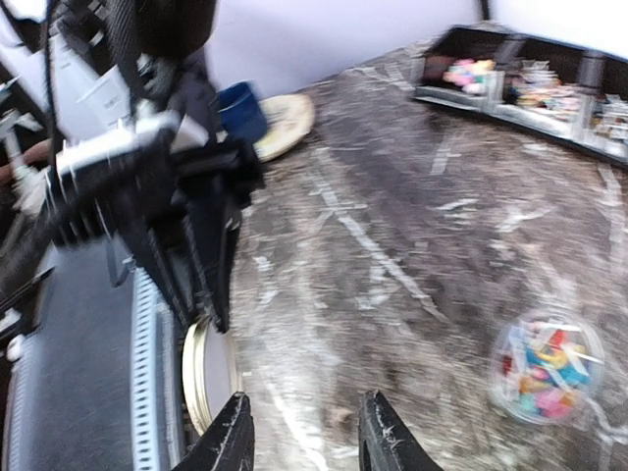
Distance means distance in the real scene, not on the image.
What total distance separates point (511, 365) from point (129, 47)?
30.7cm

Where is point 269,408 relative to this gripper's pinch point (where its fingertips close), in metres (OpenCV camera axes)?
(-0.034, 0.114, 0.200)

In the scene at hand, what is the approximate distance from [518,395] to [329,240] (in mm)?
258

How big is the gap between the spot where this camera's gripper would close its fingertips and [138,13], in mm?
167

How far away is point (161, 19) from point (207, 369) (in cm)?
17.8

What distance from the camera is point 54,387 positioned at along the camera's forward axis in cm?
40.9

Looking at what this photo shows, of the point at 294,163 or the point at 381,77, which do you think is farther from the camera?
the point at 381,77

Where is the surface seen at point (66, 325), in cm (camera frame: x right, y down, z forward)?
(-42.9, 16.0, 48.6)

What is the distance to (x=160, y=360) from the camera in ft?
1.207

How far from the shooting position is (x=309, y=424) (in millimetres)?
272

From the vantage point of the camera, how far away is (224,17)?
0.542 meters

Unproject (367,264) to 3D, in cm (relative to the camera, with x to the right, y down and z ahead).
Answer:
(6.6, 3.0, 34.9)

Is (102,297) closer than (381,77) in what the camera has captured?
Yes

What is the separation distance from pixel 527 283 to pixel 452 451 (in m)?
0.167

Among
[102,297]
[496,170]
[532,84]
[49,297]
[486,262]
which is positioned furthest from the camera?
[49,297]

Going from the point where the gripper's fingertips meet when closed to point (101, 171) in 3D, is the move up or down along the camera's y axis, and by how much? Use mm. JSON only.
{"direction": "up", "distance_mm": 70}

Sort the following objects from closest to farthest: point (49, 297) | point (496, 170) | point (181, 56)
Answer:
point (181, 56), point (496, 170), point (49, 297)

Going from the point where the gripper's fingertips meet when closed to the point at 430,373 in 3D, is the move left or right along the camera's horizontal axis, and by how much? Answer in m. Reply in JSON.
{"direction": "right", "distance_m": 0.108}

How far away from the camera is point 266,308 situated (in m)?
0.364

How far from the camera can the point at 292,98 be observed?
0.587 meters

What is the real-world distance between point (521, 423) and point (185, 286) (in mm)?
271

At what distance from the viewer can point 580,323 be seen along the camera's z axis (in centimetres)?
22.4

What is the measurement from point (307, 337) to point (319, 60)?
57.7cm

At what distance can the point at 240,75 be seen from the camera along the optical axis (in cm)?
63.8

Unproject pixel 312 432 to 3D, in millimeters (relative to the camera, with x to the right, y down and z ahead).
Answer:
(7, 175, 266)

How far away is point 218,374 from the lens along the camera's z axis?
0.176m

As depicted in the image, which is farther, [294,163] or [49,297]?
[49,297]
